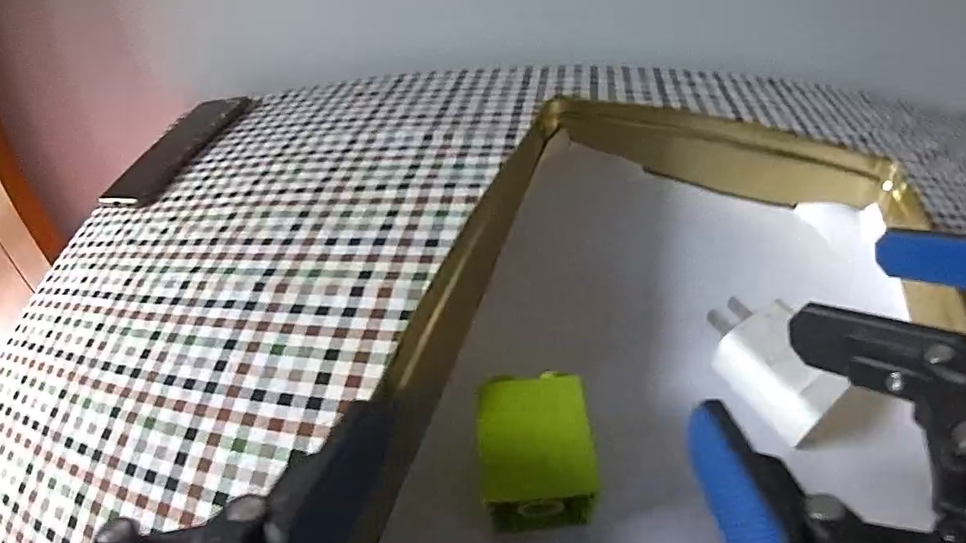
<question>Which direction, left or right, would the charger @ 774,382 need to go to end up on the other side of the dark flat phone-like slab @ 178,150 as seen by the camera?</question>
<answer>Left.</answer>
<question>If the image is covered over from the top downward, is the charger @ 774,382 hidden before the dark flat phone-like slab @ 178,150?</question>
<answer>No.</answer>
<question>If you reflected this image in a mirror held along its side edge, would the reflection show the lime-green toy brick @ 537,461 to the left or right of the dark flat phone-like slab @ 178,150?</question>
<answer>Left.</answer>
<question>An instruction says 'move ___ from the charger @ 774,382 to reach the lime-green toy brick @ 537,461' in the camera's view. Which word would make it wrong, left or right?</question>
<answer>Right.</answer>
